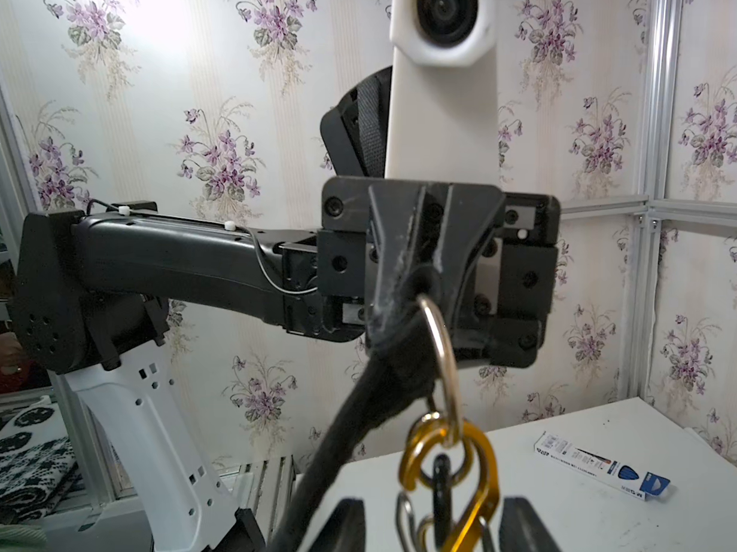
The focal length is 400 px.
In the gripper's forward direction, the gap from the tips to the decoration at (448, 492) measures 0.6 centimeters.
